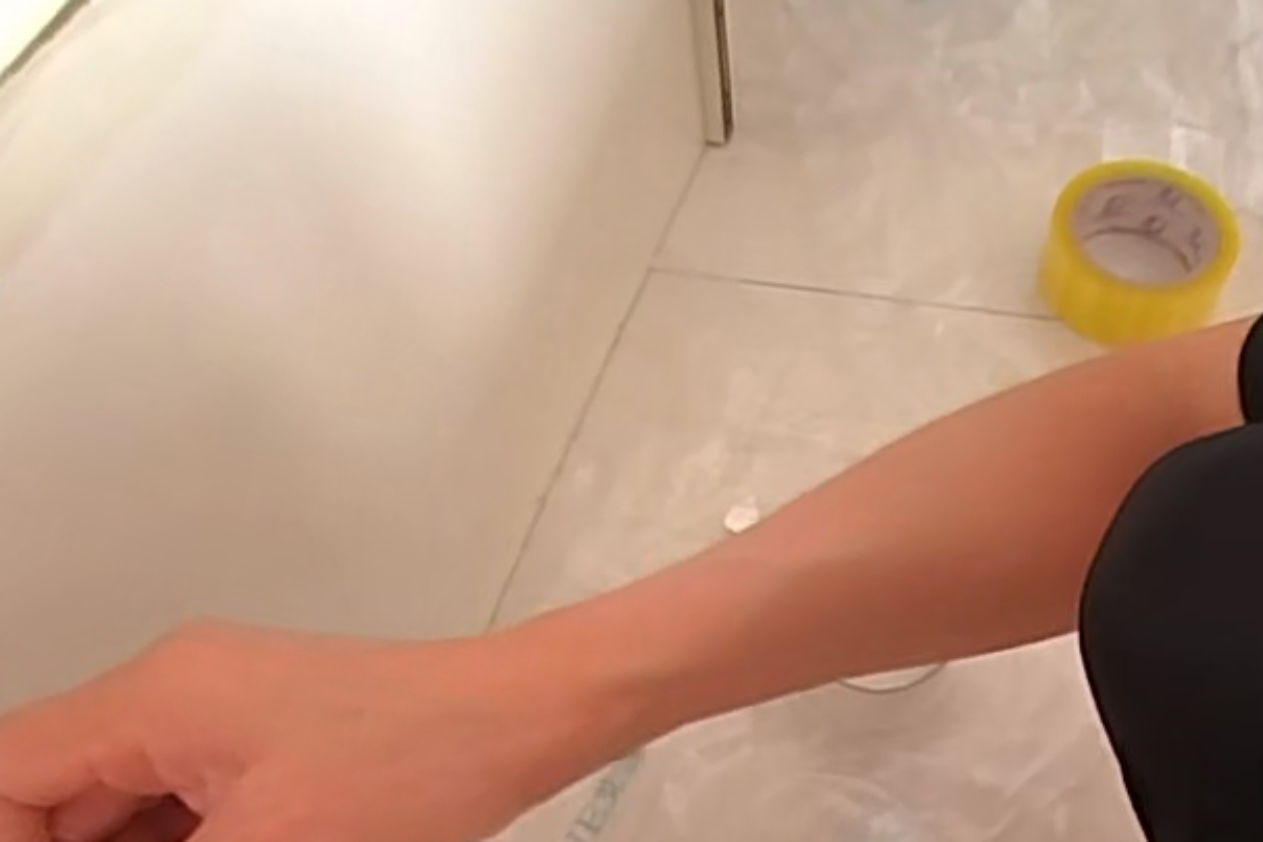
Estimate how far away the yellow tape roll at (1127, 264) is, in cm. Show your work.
Edge pixels: (1041, 250), (1240, 249)
Actual size ≈ 10.8 cm
Size in the image = √((1240 - 1041)² + (250 - 249)²) = 199 px
Focal length ≈ 1250 px
Depth = focal length · actual size / size in the image = 1250 · 10.8 / 199 = 67.8 cm
